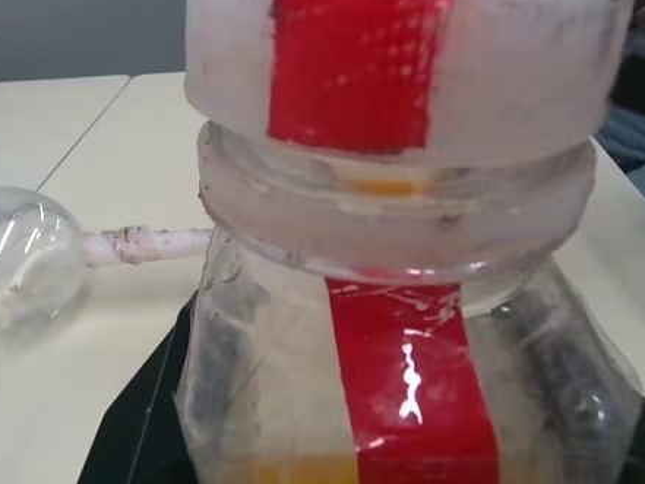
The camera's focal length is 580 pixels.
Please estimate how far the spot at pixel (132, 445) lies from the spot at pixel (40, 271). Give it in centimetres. Approximately 23.8 centimetres.
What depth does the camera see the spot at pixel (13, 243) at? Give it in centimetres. 27.2 centimetres or so.
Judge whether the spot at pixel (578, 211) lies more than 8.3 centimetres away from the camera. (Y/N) N
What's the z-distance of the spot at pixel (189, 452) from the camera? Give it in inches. Estimated at 2.4 inches.
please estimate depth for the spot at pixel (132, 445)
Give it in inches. About 2.4 inches.
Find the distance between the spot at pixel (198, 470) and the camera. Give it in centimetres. Looks like 6.1 centimetres.
